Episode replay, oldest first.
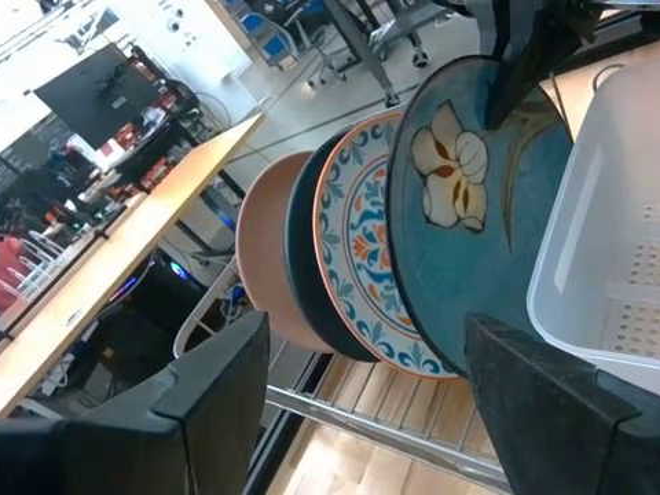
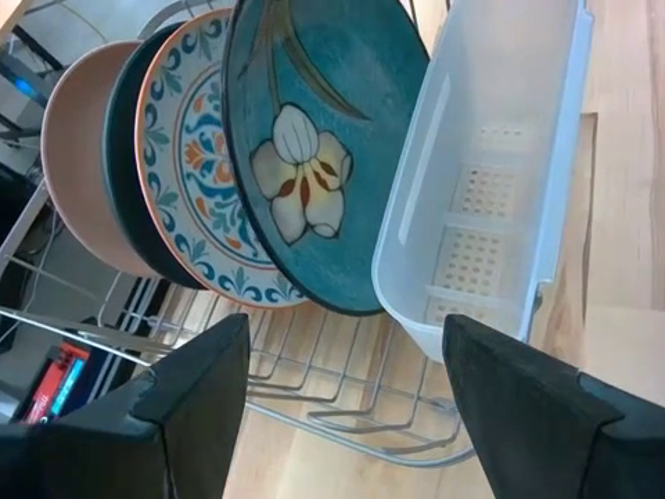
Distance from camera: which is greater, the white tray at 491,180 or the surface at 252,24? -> the white tray at 491,180
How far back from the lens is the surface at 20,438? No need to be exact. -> ~3 cm
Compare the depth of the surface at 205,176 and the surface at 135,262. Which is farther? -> the surface at 135,262
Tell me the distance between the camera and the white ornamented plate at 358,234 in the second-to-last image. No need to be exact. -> ~31 cm
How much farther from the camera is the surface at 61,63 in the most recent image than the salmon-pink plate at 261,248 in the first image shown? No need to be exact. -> 237 cm
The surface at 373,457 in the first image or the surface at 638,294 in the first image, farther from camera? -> the surface at 373,457 in the first image
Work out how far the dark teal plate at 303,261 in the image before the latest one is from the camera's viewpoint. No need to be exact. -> ~31 cm
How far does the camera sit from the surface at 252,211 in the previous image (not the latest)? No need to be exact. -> ~38 cm
